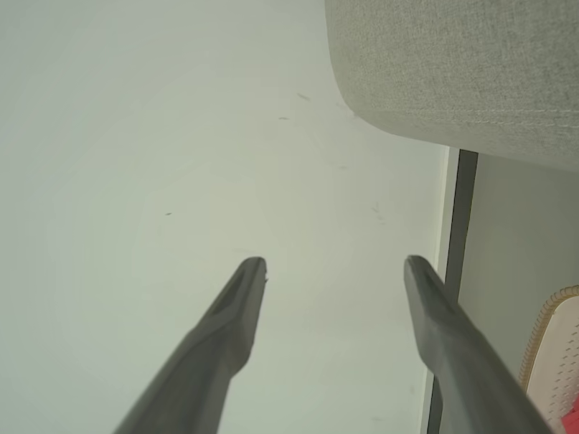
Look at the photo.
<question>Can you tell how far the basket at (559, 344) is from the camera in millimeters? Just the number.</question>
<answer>344</answer>
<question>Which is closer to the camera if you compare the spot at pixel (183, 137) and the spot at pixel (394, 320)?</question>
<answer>spot at pixel (183, 137)</answer>
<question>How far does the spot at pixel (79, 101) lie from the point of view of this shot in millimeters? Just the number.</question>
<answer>584</answer>
